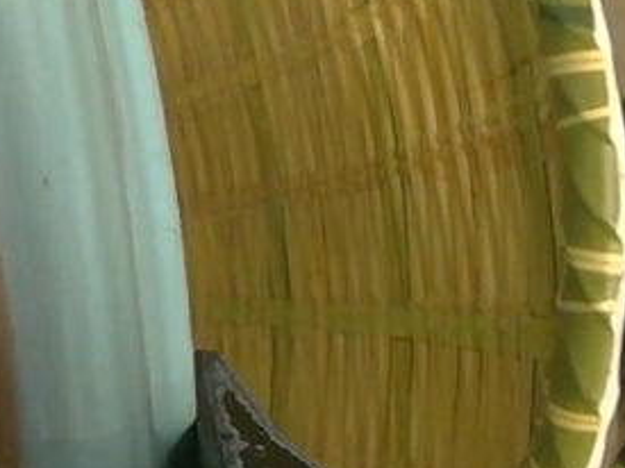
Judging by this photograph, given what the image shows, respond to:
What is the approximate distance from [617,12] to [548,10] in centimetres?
5.0

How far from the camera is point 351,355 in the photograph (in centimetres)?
19.5

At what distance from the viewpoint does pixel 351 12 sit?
18.3 centimetres

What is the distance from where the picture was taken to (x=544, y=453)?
0.133 meters

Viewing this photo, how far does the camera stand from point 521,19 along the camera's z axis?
0.432 feet

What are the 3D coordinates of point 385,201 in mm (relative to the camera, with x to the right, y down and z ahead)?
(12, -6, 182)

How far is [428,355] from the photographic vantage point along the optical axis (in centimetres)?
17.1

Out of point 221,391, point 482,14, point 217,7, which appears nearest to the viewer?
point 221,391

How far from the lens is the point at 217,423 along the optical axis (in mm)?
108

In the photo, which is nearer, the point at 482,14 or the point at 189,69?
the point at 482,14

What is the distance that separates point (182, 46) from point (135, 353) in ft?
0.527

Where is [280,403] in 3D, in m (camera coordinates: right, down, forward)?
(-0.008, 0.037, 0.217)

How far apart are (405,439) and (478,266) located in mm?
40

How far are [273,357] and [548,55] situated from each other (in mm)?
114

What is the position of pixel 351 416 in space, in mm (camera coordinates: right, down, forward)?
(7, 35, 193)

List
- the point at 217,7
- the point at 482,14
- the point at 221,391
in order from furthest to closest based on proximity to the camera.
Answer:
the point at 217,7
the point at 482,14
the point at 221,391

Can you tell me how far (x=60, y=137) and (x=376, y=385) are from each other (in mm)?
116

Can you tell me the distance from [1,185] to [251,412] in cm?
4.8

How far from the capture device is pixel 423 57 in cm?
16.5

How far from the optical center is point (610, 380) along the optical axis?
0.412 feet

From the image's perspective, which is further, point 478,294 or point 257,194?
point 257,194

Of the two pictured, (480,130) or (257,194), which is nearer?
(480,130)

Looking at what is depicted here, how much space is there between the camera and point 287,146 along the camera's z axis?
21.1cm
